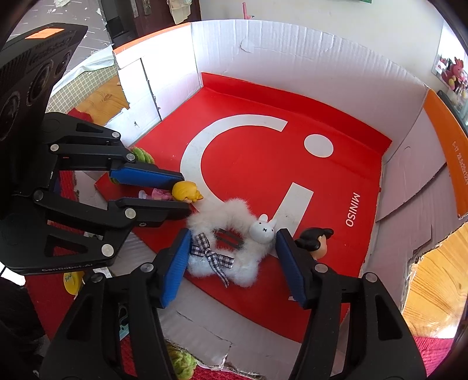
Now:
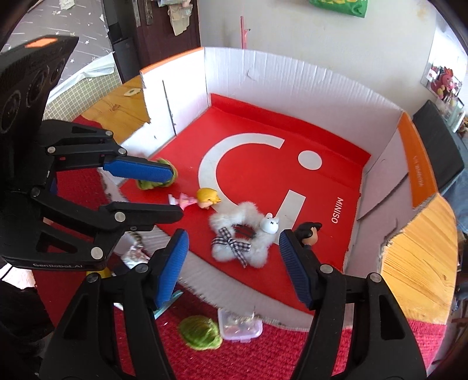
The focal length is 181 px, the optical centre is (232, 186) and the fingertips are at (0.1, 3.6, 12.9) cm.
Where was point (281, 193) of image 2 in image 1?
[282, 186]
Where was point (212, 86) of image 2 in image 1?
[202, 64]
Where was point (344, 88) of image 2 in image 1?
[357, 57]
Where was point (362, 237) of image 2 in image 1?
[382, 244]
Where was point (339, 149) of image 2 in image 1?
[353, 133]
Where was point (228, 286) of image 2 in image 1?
[204, 309]
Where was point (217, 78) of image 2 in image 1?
[207, 54]
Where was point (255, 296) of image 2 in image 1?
[238, 324]
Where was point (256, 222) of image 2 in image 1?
[245, 226]
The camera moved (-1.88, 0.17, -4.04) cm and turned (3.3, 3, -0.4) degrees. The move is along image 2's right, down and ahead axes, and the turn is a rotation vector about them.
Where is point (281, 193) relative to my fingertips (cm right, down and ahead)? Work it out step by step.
In image 1: (282, 186)
Lens distortion: small
Corrected for the turn = (282, 186) rotated by (-3.3, -3, 0.4) degrees = (272, 197)
Disparity in x = 272 - 281 = -9 px, too small to triangulate
Depth ≈ 19.1 cm
Right of the camera ≈ 5.4 cm
Down from the camera ≈ 0.7 cm
Offset = (right, down, depth) - fingertips = (5.4, 0.7, 19.1) - (0.1, 3.6, 12.9) = (5.3, -2.9, 6.2) cm
Is that point where the fingertips would close? no
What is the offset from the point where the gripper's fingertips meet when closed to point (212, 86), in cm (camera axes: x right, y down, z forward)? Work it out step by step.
In image 1: (202, 64)
Lens distortion: too large to triangulate
Depth ≈ 25.2 cm
Right of the camera ≈ -3.1 cm
Down from the camera ≈ -15.6 cm
Offset = (right, down, depth) - fingertips = (-3.1, -15.6, 25.2) - (0.1, 3.6, 12.9) = (-3.2, -19.2, 12.3) cm
Is that point where the fingertips would close? no
